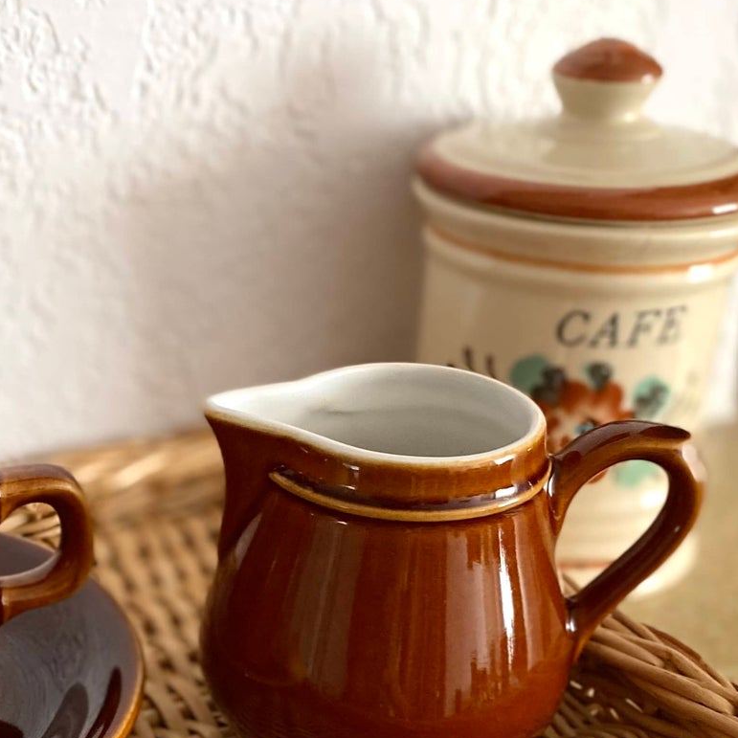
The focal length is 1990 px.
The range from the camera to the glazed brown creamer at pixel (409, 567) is 410 millimeters.
